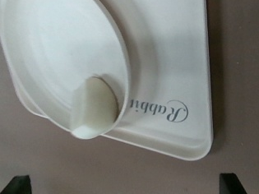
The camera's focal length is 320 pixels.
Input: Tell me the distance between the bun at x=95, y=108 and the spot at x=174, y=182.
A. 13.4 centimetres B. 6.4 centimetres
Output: A
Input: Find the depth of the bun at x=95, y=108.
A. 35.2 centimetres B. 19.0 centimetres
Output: A
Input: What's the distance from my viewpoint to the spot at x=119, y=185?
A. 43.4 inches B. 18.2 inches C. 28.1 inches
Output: B
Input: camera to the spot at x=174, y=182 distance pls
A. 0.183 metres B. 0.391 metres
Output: B
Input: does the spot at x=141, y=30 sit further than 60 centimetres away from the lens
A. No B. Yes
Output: A
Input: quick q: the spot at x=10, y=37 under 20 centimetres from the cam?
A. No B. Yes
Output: A
